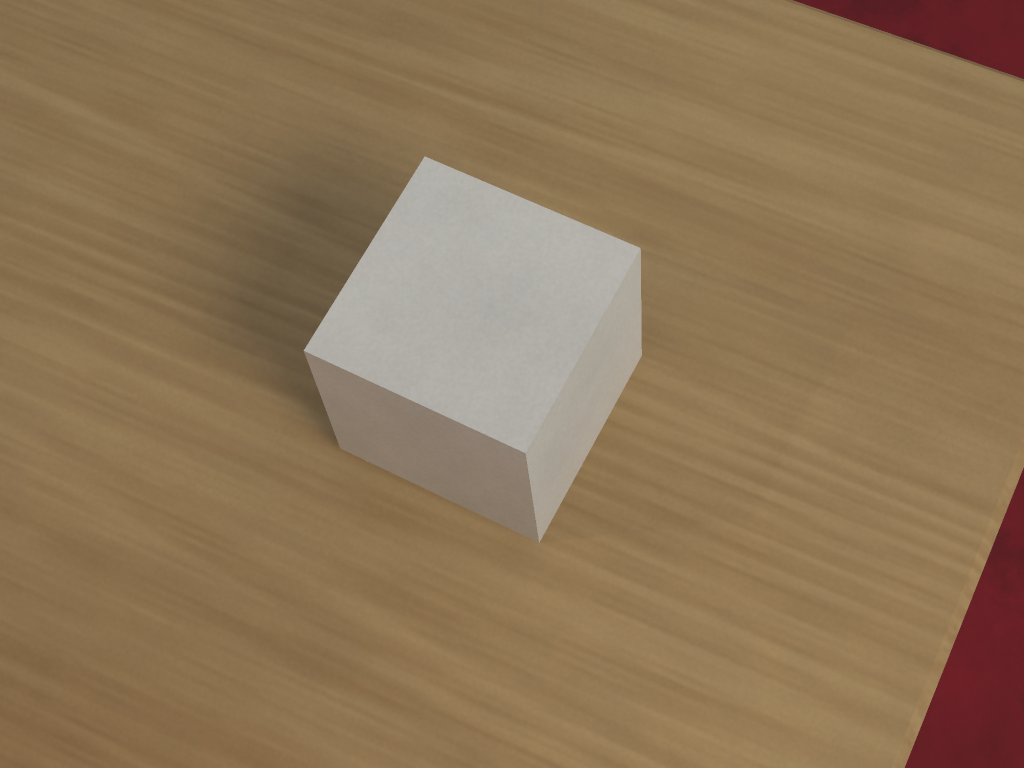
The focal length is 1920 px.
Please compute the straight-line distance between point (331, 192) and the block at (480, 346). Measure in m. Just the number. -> 0.075
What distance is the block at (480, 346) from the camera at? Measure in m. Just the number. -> 0.308
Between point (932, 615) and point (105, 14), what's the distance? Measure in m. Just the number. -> 0.203
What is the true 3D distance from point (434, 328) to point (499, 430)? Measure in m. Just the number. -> 0.021
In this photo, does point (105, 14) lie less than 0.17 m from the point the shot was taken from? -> no
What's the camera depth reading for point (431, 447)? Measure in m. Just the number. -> 0.321
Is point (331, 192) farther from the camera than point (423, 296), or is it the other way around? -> point (331, 192)
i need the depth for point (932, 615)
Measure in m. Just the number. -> 0.327
